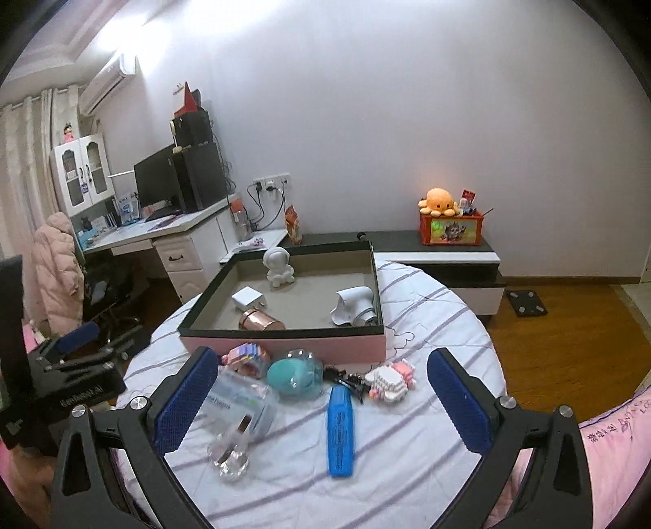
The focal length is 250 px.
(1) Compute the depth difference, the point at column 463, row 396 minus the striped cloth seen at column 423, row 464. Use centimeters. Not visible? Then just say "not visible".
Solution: about -9.7 cm
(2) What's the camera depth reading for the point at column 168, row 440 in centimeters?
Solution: about 5.8 cm
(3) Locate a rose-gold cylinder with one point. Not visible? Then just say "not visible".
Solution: column 261, row 322
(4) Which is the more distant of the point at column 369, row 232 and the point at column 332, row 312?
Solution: the point at column 369, row 232
